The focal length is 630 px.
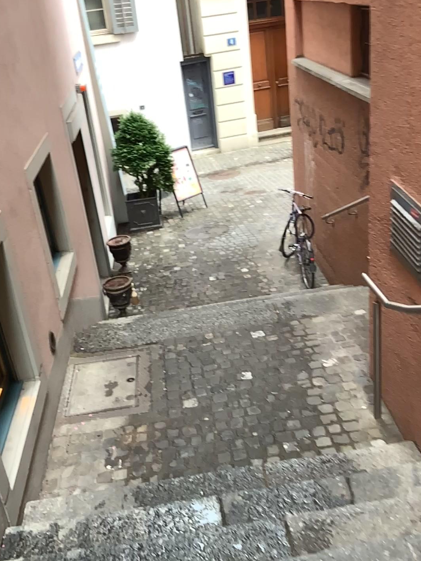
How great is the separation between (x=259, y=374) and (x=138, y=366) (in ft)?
3.13

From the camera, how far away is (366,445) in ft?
11.2

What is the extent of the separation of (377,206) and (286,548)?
1.79m

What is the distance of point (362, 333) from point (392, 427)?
1129mm

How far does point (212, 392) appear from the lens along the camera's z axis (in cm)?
430

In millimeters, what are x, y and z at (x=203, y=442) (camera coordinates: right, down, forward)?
(-42, 957, 3740)

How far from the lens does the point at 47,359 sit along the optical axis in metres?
4.36

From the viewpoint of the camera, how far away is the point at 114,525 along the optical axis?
277 centimetres

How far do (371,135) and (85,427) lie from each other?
2480mm

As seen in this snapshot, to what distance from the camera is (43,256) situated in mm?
4673

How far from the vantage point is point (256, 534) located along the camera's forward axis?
251cm

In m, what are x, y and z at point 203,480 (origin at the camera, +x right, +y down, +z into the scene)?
(-0.04, 1.03, 3.25)

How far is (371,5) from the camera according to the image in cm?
319

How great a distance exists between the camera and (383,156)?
10.6 feet

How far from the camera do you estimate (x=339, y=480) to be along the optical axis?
2933 millimetres

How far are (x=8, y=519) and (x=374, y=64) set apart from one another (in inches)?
114

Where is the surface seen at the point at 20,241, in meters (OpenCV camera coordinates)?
(-1.21, -0.24, 4.00)
